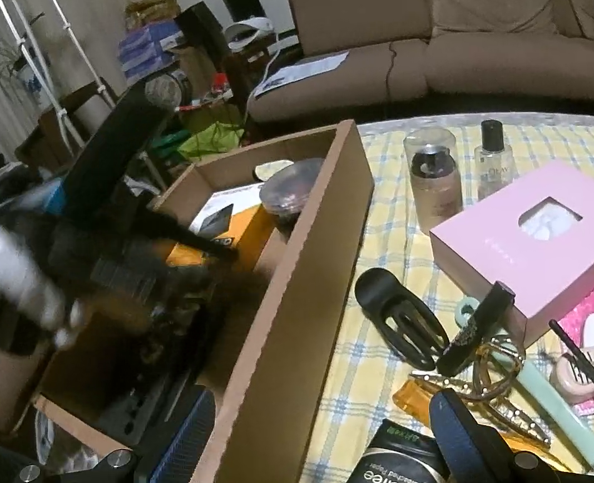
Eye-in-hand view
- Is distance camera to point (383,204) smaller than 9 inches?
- Nope
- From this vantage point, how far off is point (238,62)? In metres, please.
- 1.090 metres
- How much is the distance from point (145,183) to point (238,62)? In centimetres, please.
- 60.1 centimetres
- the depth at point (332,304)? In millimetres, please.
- 254 millimetres
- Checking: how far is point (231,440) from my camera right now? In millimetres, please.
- 132 millimetres
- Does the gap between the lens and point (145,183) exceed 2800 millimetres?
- Nope
